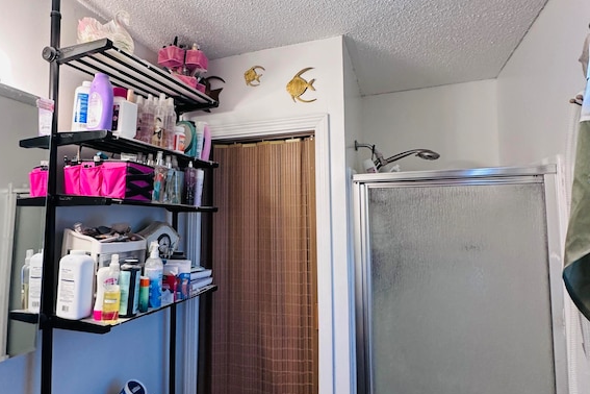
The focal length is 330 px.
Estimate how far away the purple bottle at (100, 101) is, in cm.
102.5
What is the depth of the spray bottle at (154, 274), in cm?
110.9
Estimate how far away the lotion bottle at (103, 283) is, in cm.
97.1
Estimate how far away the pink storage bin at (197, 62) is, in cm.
138.6
